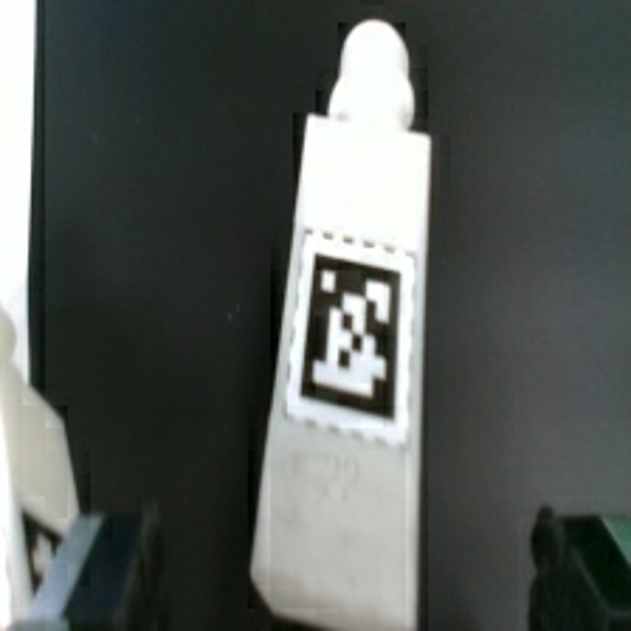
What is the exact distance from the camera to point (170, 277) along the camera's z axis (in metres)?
0.135

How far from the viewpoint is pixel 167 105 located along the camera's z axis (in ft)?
0.502

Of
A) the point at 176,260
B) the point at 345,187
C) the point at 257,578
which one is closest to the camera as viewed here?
the point at 257,578

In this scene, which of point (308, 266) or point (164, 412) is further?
point (164, 412)

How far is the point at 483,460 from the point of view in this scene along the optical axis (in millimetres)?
117

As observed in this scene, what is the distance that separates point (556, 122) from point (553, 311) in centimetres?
4.0

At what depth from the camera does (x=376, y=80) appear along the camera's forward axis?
0.122 meters

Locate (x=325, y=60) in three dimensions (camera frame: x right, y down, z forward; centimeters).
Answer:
(0.2, -4.9, 15.5)

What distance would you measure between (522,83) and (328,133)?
0.260 ft

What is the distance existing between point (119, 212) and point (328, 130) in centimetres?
7.3

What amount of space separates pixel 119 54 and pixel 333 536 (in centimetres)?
13.0

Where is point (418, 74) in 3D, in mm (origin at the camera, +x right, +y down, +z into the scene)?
(34, -45, 152)

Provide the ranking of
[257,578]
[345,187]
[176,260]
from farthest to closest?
[176,260] > [345,187] > [257,578]

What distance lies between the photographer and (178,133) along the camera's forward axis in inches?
5.88

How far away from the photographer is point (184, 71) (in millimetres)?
156

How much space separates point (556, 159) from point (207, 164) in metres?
0.112

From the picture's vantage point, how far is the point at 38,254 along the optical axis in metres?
0.139

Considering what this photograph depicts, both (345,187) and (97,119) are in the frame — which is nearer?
(345,187)

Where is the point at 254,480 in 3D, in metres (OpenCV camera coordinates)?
(-0.017, 0.025, 0.118)

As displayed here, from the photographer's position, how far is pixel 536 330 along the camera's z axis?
126mm

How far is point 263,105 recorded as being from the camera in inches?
5.95

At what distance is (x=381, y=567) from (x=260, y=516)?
0.023 meters

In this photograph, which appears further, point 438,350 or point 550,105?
point 550,105
